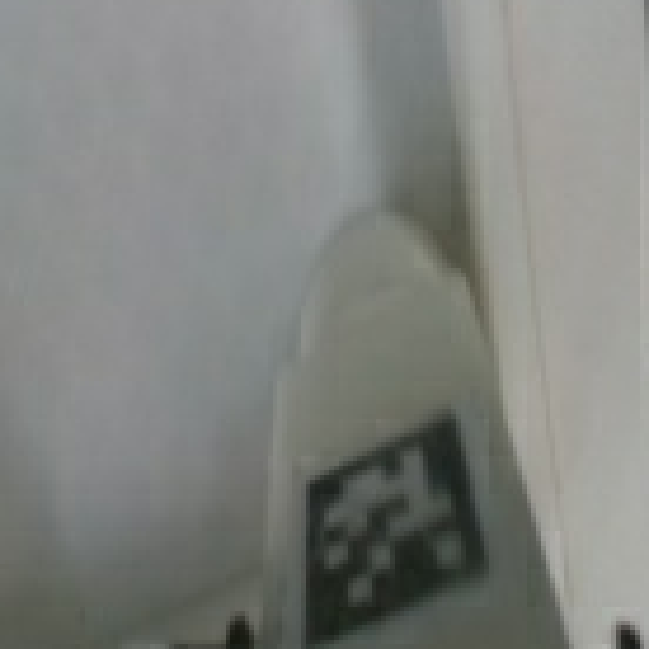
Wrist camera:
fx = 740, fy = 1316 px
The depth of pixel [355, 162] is 5 inches.
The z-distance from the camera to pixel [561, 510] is 5 inches.
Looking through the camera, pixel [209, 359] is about 6 inches away.
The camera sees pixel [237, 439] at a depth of 6 inches.
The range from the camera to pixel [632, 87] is 4 inches.
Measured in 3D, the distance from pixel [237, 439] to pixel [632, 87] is 3 inches.
